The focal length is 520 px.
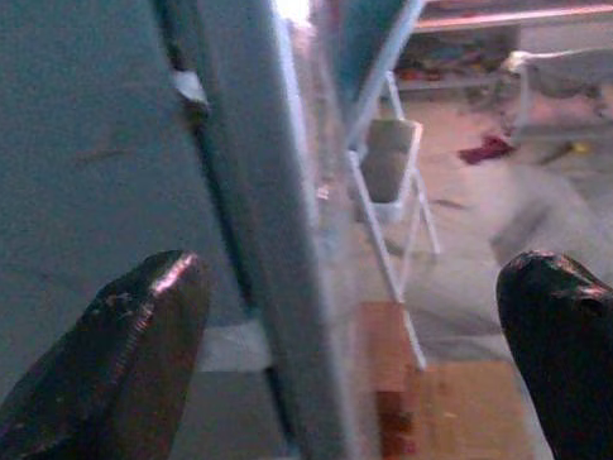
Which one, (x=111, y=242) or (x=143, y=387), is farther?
(x=111, y=242)

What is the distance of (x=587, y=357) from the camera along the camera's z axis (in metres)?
0.07

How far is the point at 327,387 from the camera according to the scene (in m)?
0.31

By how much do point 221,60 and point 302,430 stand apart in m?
0.24

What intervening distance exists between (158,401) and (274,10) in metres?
0.16

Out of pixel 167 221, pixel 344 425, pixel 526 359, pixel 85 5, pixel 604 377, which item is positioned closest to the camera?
pixel 604 377

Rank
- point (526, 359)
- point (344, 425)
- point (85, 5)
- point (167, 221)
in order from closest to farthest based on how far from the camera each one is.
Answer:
1. point (526, 359)
2. point (85, 5)
3. point (167, 221)
4. point (344, 425)

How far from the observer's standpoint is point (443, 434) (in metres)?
0.93

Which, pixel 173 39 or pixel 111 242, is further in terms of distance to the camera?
pixel 111 242

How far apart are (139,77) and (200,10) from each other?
34mm

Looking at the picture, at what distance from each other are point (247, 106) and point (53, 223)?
4.27 inches

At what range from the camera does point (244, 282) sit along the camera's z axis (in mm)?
260

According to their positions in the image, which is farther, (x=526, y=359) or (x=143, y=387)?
(x=526, y=359)

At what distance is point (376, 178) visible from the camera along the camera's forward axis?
3.123ft

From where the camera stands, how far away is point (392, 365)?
33.18 inches

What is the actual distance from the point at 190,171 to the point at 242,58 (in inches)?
2.06

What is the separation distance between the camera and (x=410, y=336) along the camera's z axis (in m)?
1.02

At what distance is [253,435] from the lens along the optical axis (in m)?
0.33

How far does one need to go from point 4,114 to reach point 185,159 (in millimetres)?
74

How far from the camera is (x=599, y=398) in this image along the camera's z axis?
68mm

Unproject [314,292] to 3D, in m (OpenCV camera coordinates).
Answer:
(0.004, 0.033, 0.267)

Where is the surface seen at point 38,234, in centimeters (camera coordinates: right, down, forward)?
(-12.7, 0.2, 24.6)

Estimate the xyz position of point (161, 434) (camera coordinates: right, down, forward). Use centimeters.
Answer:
(-2.1, 3.0, 7.5)
